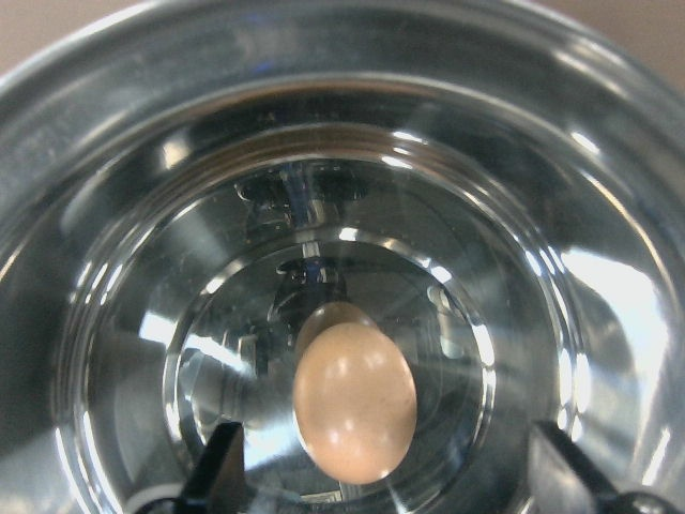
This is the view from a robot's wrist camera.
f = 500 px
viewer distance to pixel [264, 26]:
11.5 cm
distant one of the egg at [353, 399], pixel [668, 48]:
pixel [668, 48]
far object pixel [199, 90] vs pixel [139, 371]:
pixel [139, 371]
